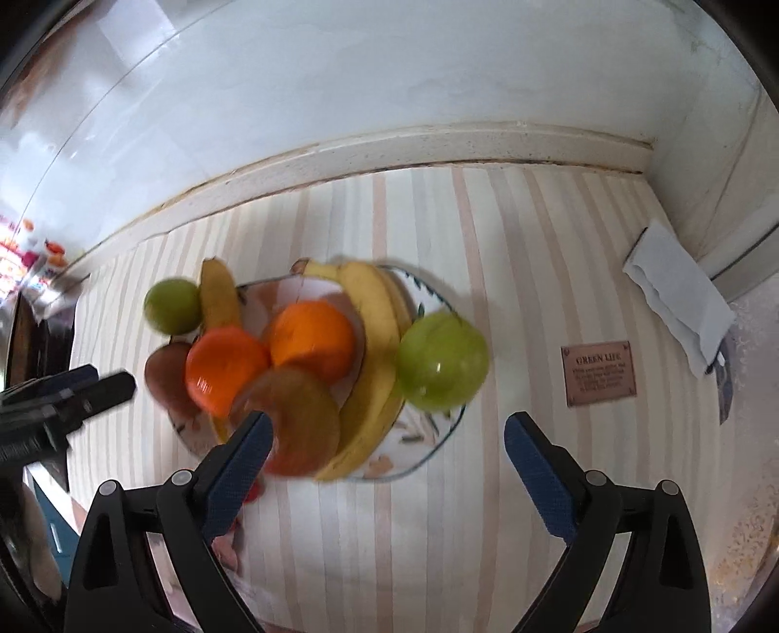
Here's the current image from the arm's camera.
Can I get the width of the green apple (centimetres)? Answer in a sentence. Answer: The breadth of the green apple is about 5.3 cm.
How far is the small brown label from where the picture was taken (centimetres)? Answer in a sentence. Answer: From the lens, the small brown label is about 20.2 cm away.
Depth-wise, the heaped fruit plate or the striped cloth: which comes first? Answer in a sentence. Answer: Looking at the heaped fruit plate and the striped cloth, the camera sits closer to the heaped fruit plate.
